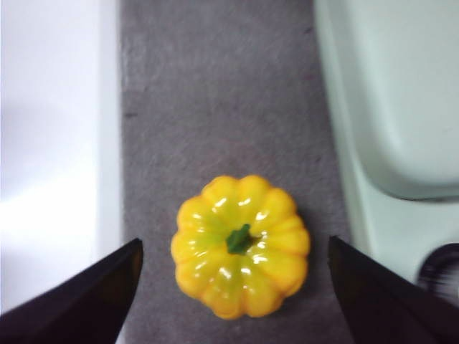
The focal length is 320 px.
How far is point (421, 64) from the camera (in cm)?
15.8
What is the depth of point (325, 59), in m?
0.210
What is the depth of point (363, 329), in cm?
9.5
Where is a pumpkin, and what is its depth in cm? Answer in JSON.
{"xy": [241, 245], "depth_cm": 16.5}
